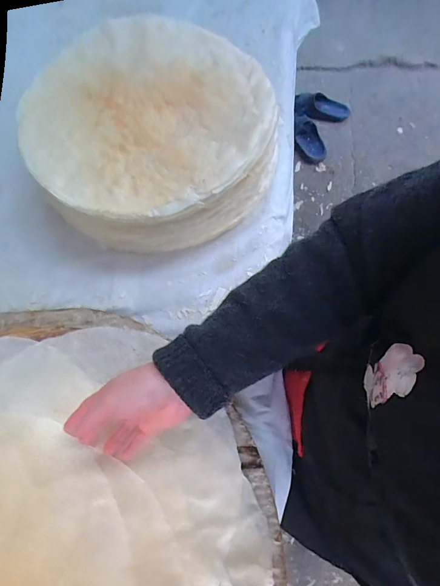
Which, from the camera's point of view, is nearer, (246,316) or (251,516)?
(246,316)

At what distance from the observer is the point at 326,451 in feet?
1.149

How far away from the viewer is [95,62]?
544mm

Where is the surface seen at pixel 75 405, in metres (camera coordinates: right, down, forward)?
(-0.174, 0.136, 0.421)

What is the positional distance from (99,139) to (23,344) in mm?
300

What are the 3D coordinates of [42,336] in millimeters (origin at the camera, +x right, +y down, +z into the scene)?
(-240, 59, 473)

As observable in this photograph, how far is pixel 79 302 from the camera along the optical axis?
50.9 centimetres

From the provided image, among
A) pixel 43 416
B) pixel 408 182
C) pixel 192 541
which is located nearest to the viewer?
pixel 408 182

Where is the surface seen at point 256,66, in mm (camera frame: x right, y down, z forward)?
(57, -358, 551)

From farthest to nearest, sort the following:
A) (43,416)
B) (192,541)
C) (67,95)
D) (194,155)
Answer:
(67,95) > (194,155) > (43,416) > (192,541)

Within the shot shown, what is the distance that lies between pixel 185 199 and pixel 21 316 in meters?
0.287

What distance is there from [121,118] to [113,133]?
28 millimetres

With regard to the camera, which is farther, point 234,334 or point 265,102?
point 265,102

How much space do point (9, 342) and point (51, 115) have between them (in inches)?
12.77

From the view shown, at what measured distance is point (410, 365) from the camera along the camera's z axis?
0.722ft

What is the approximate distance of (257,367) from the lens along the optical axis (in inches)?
12.45

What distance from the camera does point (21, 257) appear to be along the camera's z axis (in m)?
0.549

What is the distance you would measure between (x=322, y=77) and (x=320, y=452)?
2.732 m

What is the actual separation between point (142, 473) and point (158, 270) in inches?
10.80

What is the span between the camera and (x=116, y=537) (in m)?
0.350

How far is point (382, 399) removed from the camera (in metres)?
0.230

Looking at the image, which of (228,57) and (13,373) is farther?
(228,57)

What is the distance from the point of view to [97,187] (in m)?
0.465
